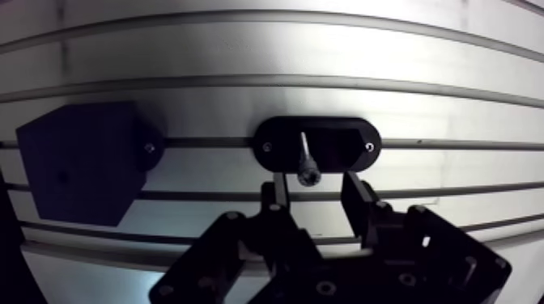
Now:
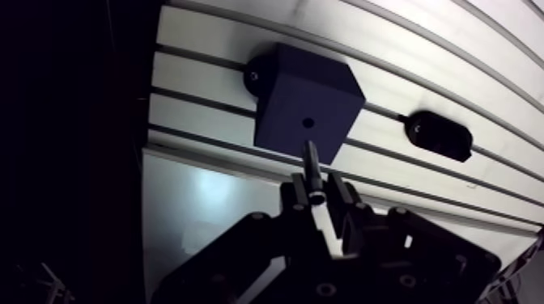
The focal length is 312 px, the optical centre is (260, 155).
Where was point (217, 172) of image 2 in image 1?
[82, 263]
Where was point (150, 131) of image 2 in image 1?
[23, 228]
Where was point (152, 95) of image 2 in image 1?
[10, 192]
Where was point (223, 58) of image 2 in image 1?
hidden
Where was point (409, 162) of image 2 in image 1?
[298, 201]
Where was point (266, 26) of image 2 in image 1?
[54, 94]
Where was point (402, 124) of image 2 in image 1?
[249, 149]
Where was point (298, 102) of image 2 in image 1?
[43, 156]
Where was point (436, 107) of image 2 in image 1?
[285, 105]
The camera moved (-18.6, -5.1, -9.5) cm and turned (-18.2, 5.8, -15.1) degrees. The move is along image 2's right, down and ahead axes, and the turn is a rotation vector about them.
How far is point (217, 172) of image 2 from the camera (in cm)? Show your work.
In image 1: (82, 263)
Lens distortion: too large to triangulate
Estimated depth ~ 37.5 cm
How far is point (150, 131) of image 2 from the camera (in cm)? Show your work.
In image 1: (23, 228)
Lens distortion: too large to triangulate
Estimated depth ~ 35.4 cm
